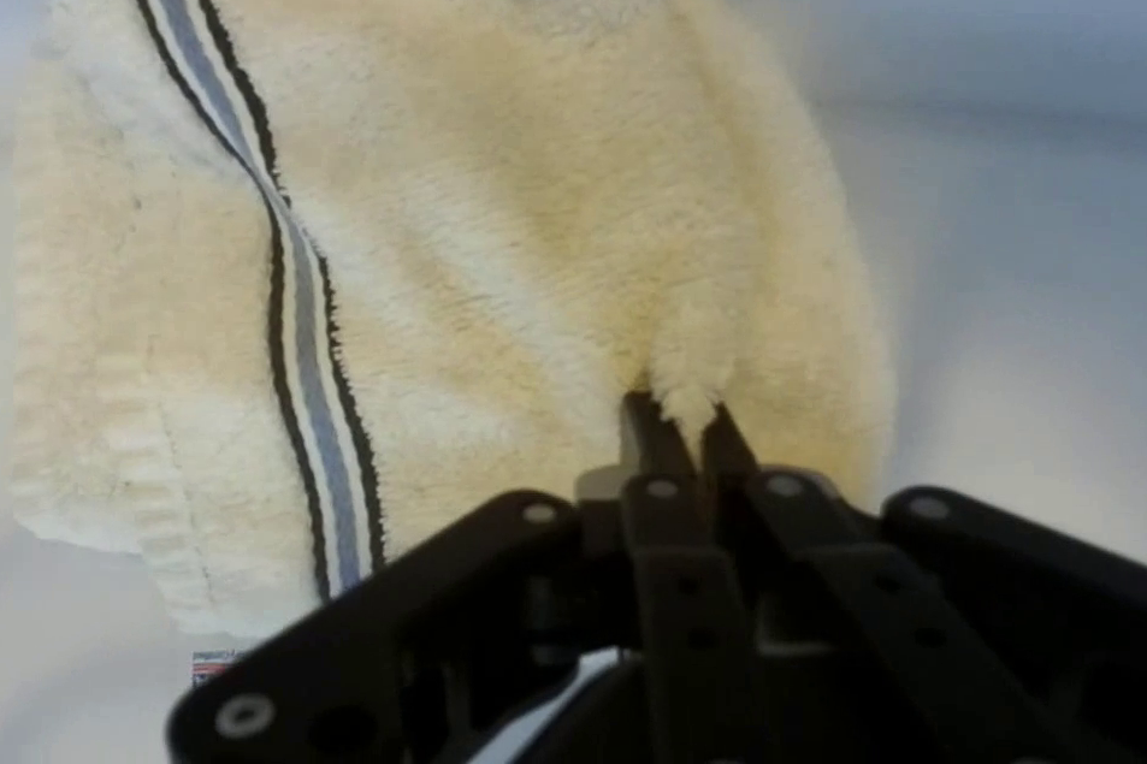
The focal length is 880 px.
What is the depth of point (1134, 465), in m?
0.19
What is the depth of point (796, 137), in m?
0.18
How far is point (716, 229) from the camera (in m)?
0.17
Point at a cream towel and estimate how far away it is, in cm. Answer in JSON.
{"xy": [489, 197], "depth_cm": 17.1}
